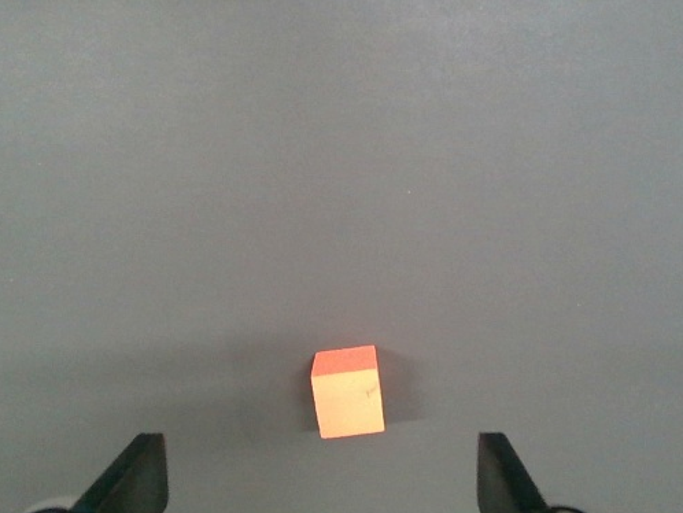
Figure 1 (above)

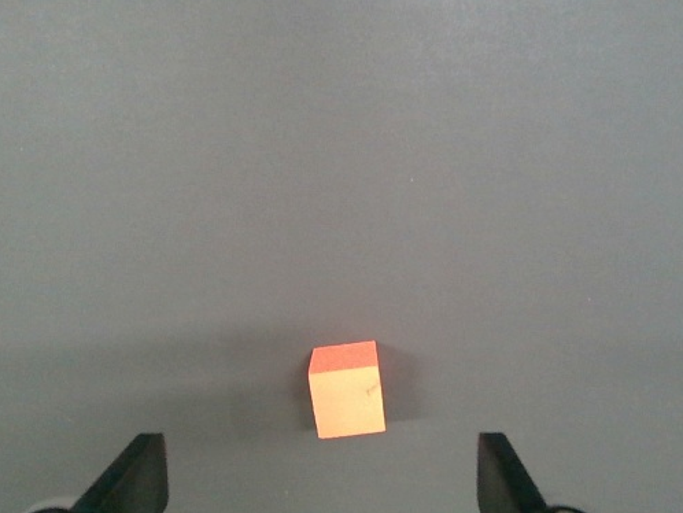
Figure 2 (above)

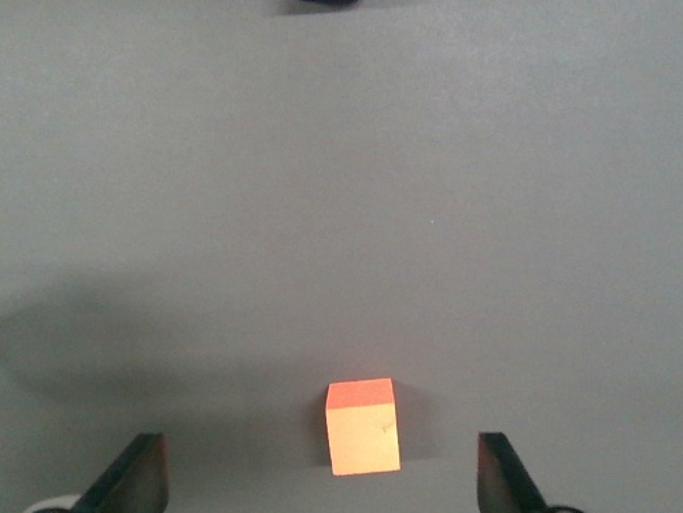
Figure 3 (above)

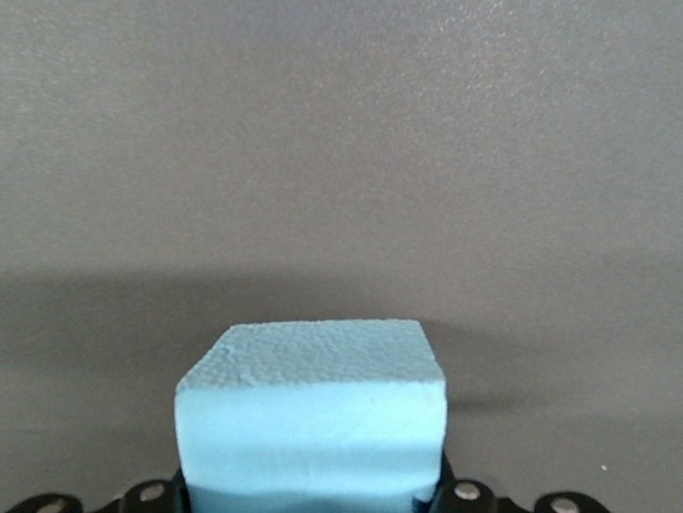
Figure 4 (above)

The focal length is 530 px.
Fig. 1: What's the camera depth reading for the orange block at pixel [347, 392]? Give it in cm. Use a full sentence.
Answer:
The orange block at pixel [347, 392] has a depth from the camera of 48.5 cm.
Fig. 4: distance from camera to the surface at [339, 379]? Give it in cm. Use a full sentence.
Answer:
In camera coordinates, the surface at [339, 379] has a depth of 11.2 cm.
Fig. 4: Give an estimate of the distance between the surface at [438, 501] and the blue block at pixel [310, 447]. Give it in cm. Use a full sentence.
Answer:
The actual distance between the surface at [438, 501] and the blue block at pixel [310, 447] is close to 3.0 cm.
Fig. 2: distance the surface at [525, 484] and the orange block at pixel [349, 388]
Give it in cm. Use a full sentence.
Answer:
The estimated distance from the orange block at pixel [349, 388] to the surface at [525, 484] is 34.9 cm.
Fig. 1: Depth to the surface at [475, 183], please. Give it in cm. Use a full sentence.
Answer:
The camera sees the surface at [475, 183] at a depth of 50.3 cm.
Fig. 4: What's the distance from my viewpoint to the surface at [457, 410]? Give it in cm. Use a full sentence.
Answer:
The surface at [457, 410] appears at a camera distance of 18.2 cm.
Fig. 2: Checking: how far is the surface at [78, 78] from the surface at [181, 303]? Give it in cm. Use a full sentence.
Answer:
Going straight from the surface at [78, 78] to the surface at [181, 303] covers 22.1 cm.
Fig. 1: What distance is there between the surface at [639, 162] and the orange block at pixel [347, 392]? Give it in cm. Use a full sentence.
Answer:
The vector from the surface at [639, 162] to the orange block at pixel [347, 392] has a length of 34.9 cm.
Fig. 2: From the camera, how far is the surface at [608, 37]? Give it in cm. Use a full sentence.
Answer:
The surface at [608, 37] is at a depth of 45.2 cm.
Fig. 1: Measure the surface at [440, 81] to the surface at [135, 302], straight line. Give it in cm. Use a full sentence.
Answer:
The real-world distance between the surface at [440, 81] and the surface at [135, 302] is approximately 36.7 cm.
